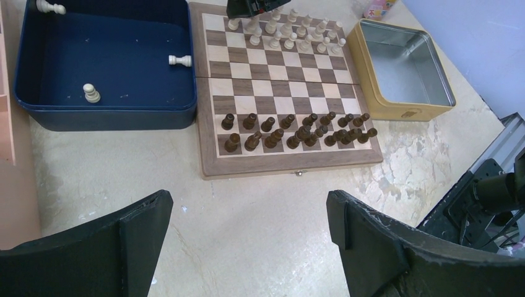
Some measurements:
Input: How much do the fingers need to go left or right to get in line with the dark blue tray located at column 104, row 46 (mm)? Leave out the unit. Use signs: + is right.
Output: -221
Input: Fingertips to the board located at column 257, row 80: how far (mm)? Leave out the unit.
Output: 291
Input: fingertips to the dark blue tray, forward component along the tool axis only (mm)? Leave out the unit.
Output: 281
